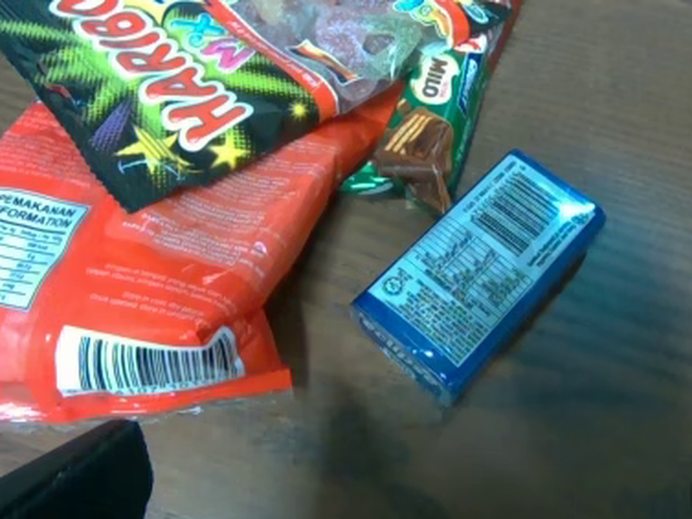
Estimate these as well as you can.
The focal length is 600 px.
Query: Tell me if the surface at (457, 125) is farther away than the surface at (296, 475). Yes or no?
Result: Yes.
Query: Tell me if the surface at (683, 318) is farther away than the surface at (61, 514). Yes or no?
Result: Yes.
Query: Under 4 inches from the camera, the surface at (322, 395)? Yes or no?
Result: No.
Query: Tell me how far into the scene the surface at (342, 508) sits, measured from the camera.
Result: The photo places the surface at (342, 508) at a depth of 6.6 inches.
Query: Let me check the distance from the surface at (322, 395) to the surface at (228, 186).
Result: The surface at (322, 395) and the surface at (228, 186) sit about 2.7 inches from each other.
Query: how far away is the surface at (228, 186) from the camera in this shot
Result: From the viewpoint of this photo, the surface at (228, 186) is 6.9 inches away.
